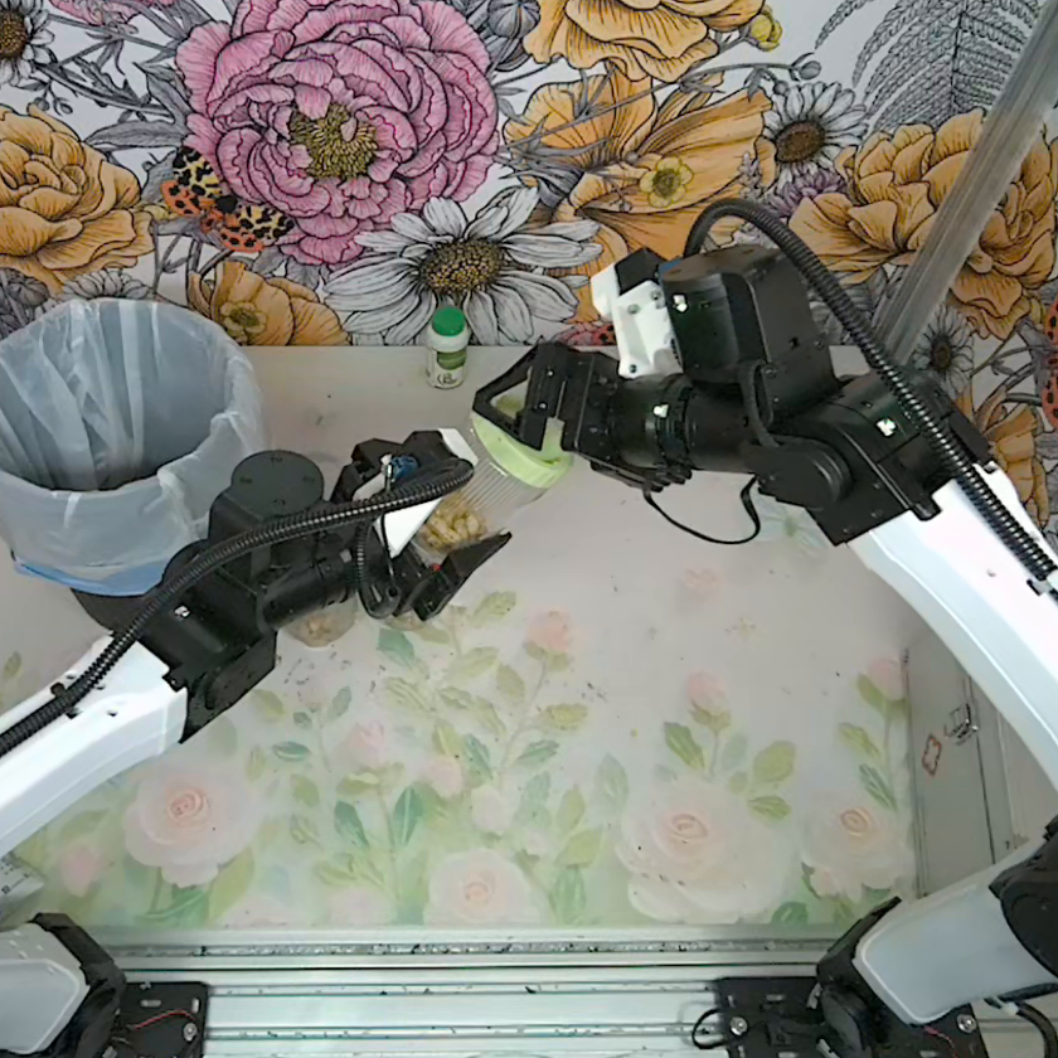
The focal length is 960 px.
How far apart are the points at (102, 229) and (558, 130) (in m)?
0.538
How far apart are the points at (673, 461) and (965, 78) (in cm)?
72.2
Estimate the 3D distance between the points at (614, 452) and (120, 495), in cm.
39.4
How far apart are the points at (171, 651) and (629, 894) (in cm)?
50.1
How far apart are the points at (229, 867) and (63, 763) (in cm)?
40.5
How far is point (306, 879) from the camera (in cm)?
83.5
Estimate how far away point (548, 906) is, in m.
0.820
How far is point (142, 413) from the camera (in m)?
0.985
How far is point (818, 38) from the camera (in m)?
0.958
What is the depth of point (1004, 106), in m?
1.002
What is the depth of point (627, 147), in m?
1.054
